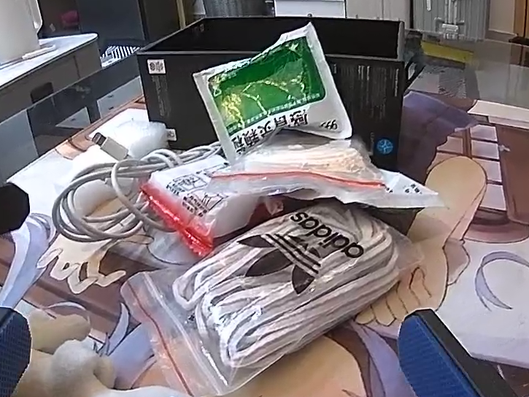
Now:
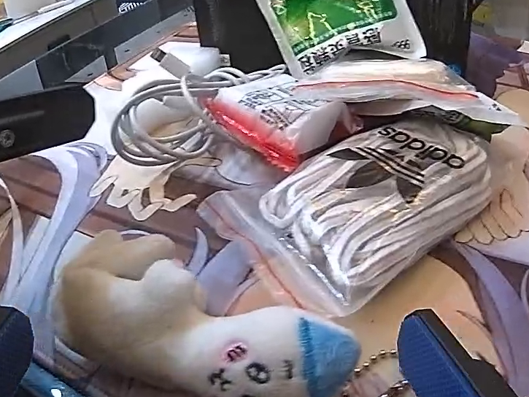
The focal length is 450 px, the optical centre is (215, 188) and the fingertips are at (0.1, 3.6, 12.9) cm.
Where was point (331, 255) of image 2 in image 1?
[222, 339]
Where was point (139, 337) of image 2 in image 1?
out of view
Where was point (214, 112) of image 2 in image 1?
[146, 194]
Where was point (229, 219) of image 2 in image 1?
[144, 300]
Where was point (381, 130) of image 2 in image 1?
[294, 216]
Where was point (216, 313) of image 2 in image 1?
[121, 385]
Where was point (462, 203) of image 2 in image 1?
[360, 289]
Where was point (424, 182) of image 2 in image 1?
[319, 272]
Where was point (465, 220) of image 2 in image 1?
[365, 303]
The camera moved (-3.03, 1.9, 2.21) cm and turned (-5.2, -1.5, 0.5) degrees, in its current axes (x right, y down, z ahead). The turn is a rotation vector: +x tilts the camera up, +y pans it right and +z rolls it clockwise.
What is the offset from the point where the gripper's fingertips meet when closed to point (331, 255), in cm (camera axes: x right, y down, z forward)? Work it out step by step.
In image 1: (222, 339)
Lens distortion: small
With the camera's turn undone = (222, 339) rotated by (5.2, 1.5, -0.5) degrees = (235, 295)
Disparity in x = 235 - 331 = -96 px
Pixels from centre = 235 - 215 = 20 px
Depth = (focal length · move right - pixels from centre · move ahead) / disparity = (450 · (-3.03) - 20 · 2.21) / (-96) = (-1363.5 - 44.2) / (-96) = -1407.7 / (-96) = 14.7 cm
Right of the camera = (x - centre x) · depth / focal length = (331 - 215) · 14.7 / 450 = 3.8 cm
Down from the camera = (y - centre y) · depth / focal length = (255 - 188) · 14.7 / 450 = 2.2 cm
Offset = (right, down, depth) - fingertips = (3.8, 2.2, 14.7) - (0.1, 3.6, 12.9) = (3.7, -1.4, 1.8) cm
Would closing now pinch that exact spot? no
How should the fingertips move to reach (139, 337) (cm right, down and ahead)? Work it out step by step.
In image 1: out of view, so can't triangulate
Depth by eye ≈ 11.6 cm
Right of the camera ≈ -2.1 cm
Down from the camera ≈ 4.0 cm
Offset = (right, down, depth) - fingertips = (-2.1, 4.0, 11.6) - (0.1, 3.6, 12.9) = (-2.2, 0.4, -1.3) cm
Would closing now pinch that exact spot? maybe
